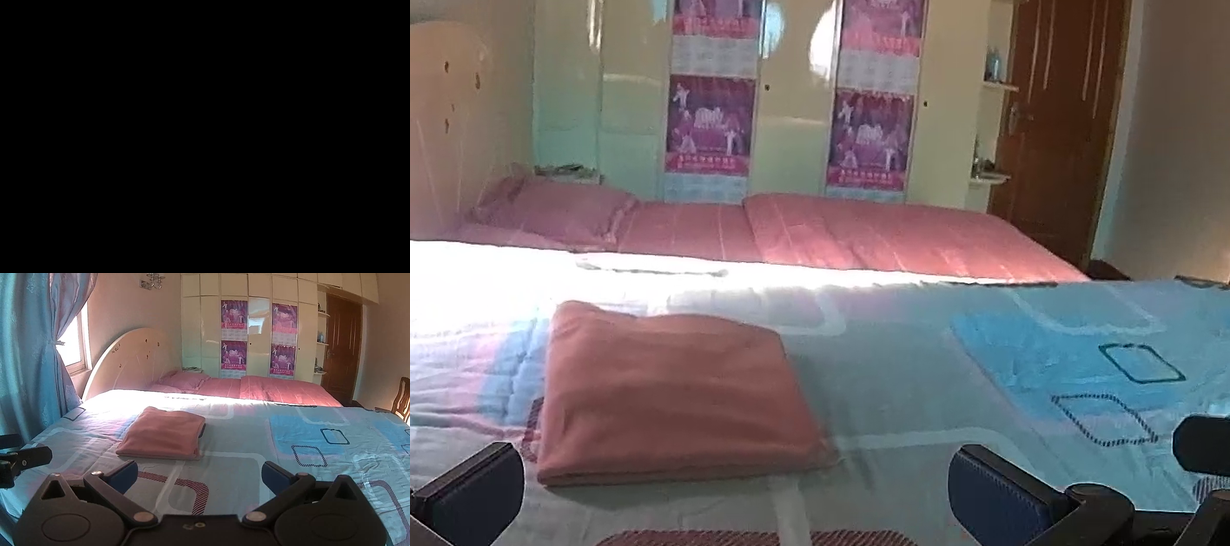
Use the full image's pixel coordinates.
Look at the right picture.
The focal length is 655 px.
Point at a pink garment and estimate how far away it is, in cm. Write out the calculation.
Position in the image: (672, 396)
Opposite edges: (543, 395), (799, 383)
Span in pixels = √((799 - 543)² + (395 - 383)²) = 256 px
Real span ≈ 21.2 cm
Depth = focal length · real span / span in pixels = 655 · 21.2 / 256 = 54.2 cm
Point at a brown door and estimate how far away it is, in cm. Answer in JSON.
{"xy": [1060, 93], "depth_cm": 331.4}
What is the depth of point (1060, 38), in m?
3.167
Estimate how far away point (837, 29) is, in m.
2.787
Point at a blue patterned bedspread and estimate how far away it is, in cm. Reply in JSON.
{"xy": [1042, 352], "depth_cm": 75.6}
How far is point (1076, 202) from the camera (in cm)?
361.2
